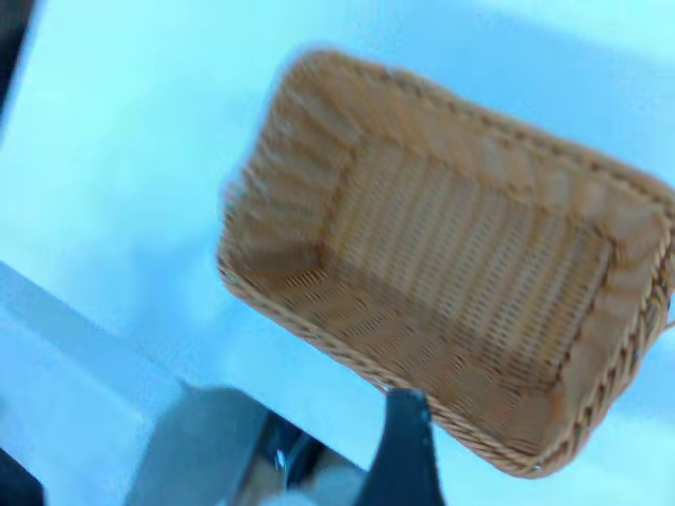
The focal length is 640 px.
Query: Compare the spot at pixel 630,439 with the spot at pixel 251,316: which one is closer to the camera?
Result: The spot at pixel 630,439.
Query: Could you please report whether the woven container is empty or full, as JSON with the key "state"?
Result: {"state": "empty"}
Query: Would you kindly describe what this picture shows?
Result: A tan woven rectangular container sits on a pale blue surface, with a dark, blurry shape in front of it at the bottom edge of the view.
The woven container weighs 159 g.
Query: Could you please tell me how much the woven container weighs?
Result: 159 g
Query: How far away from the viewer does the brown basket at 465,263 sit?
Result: 54.5 centimeters.
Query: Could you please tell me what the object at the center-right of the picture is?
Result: A woven basket
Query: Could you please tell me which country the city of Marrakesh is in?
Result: Morocco
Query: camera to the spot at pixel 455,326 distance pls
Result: 54.4 centimeters.
